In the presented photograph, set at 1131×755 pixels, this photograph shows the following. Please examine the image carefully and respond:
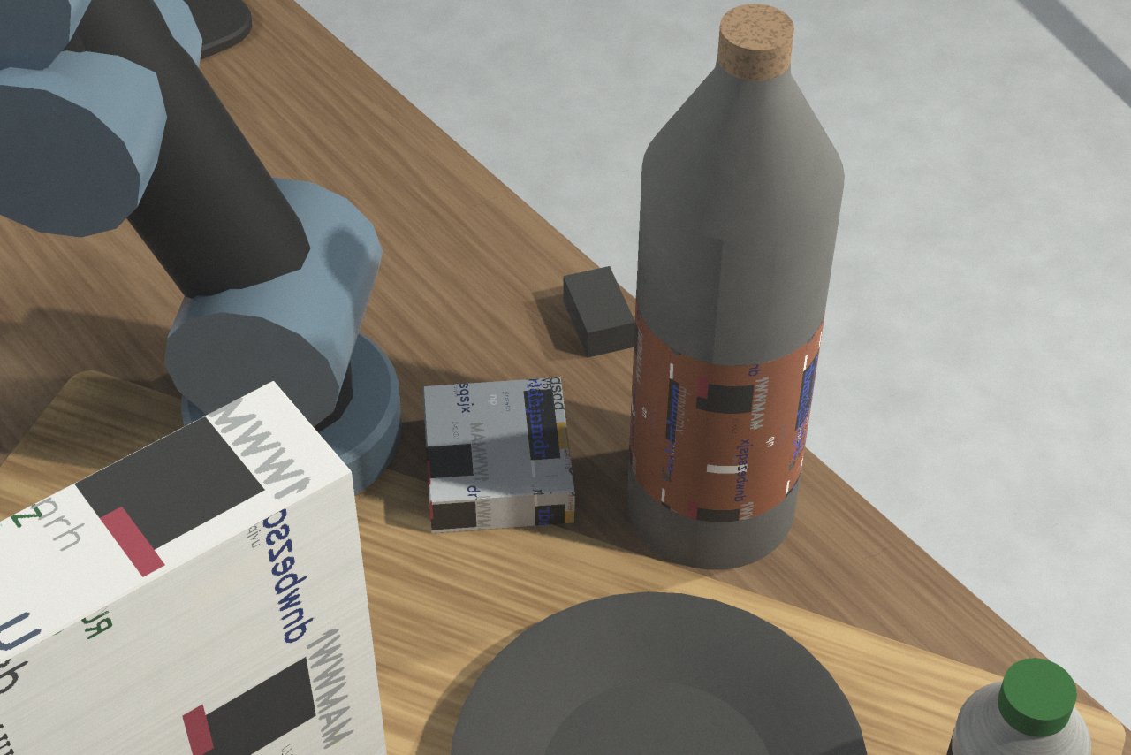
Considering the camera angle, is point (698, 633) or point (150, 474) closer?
point (150, 474)

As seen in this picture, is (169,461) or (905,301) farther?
(905,301)

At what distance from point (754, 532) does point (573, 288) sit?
7.77 inches

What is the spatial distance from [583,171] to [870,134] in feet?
1.191

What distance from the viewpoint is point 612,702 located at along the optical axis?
0.931 meters

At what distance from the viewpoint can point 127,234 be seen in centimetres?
114.9

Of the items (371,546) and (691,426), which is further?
(371,546)

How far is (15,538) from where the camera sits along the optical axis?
0.632m

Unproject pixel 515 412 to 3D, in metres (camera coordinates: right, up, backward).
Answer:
(-0.026, -0.018, -1.022)

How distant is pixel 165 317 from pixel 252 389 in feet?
0.579

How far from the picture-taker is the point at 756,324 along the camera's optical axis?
85.4cm

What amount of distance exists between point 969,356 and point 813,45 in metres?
0.561

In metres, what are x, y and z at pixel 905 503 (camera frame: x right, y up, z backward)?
(0.354, -0.131, -2.025)

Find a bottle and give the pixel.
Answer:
[731,302]

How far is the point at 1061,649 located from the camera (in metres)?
1.905

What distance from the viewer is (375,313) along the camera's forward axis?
110.7 cm

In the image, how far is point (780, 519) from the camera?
98.0 centimetres

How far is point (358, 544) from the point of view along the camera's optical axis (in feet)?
2.236

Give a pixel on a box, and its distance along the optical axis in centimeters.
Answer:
[497,455], 100.2 centimeters
